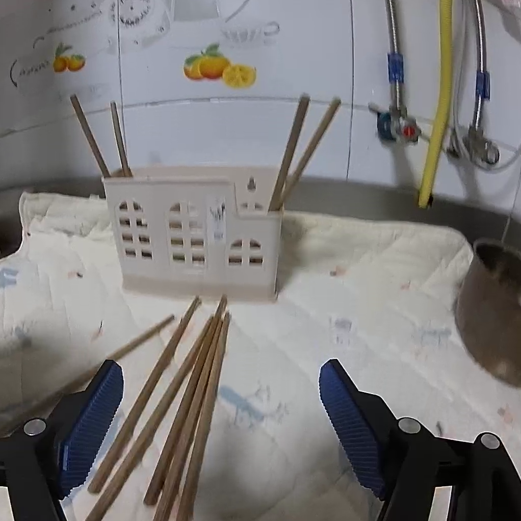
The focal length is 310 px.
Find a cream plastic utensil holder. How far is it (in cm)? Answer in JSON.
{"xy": [192, 229], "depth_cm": 31.8}
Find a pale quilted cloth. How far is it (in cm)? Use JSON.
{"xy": [283, 516], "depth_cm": 15.7}
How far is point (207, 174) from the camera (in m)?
0.34
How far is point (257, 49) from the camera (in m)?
0.33
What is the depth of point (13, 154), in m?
0.47
